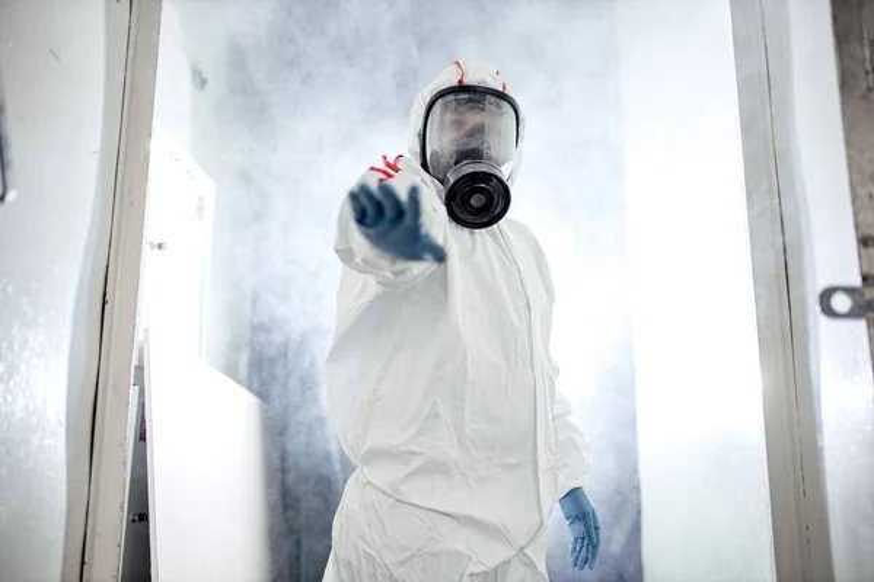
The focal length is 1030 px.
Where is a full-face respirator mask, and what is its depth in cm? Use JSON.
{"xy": [472, 152], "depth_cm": 191.6}
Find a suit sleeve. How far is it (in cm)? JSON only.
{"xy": [560, 405], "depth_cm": 207.9}
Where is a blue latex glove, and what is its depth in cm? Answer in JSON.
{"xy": [394, 223], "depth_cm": 158.5}
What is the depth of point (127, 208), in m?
1.76
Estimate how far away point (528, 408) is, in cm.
187.3
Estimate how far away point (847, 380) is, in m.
1.70
